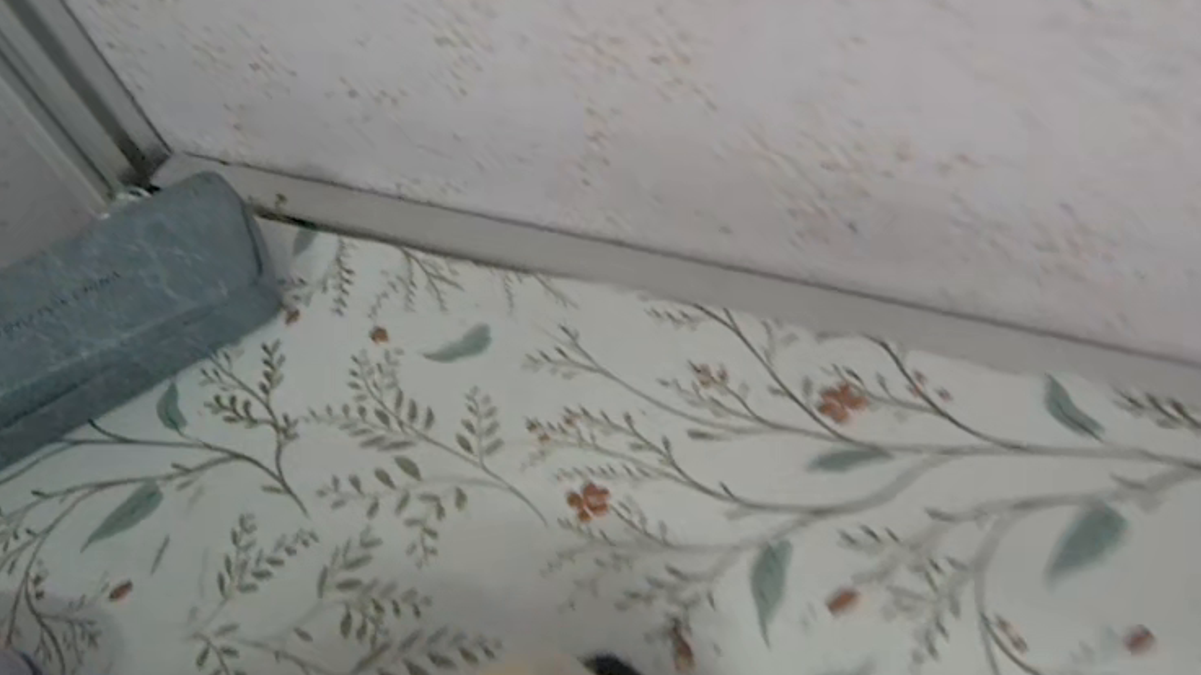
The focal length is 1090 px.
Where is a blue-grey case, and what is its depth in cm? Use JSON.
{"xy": [98, 317], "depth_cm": 43.5}
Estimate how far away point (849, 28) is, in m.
0.350
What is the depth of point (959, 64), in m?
0.343
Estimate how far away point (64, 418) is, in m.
0.440
